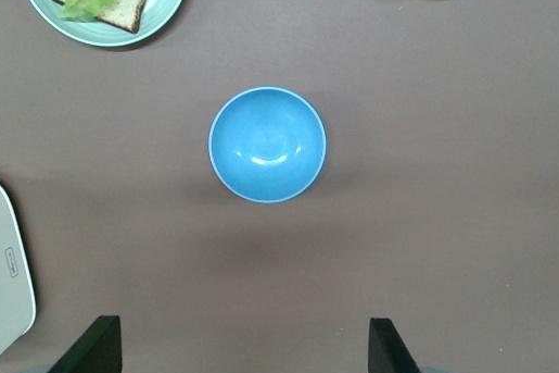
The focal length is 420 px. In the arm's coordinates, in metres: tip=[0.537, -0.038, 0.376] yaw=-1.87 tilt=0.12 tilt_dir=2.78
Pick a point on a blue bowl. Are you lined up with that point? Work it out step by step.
Blue bowl: at (266, 146)
Spot straight below the gripper: (267, 155)
Offset right in the picture: about -0.001 m
Offset up in the picture: about 0.011 m
Picture right, in the arm's axes = (cos(yaw), sin(yaw)) = (cos(-1.87), sin(-1.87)) = (-0.295, -0.956)
Picture up, in the arm's axes = (-sin(yaw), cos(yaw)) = (0.956, -0.295)
Move = offset right * picture right + offset up * picture up = -0.001 * (-0.295, -0.956) + 0.011 * (0.956, -0.295) = (0.011, -0.002) m
Target = tip + move = (0.537, -0.038) + (0.011, -0.002) = (0.548, -0.040) m
Distance to move = sqrt(0.011^2 + (-0.002)^2) = 0.011 m
Lined up (within 0.02 m)? 0.011 < 0.02, so yes
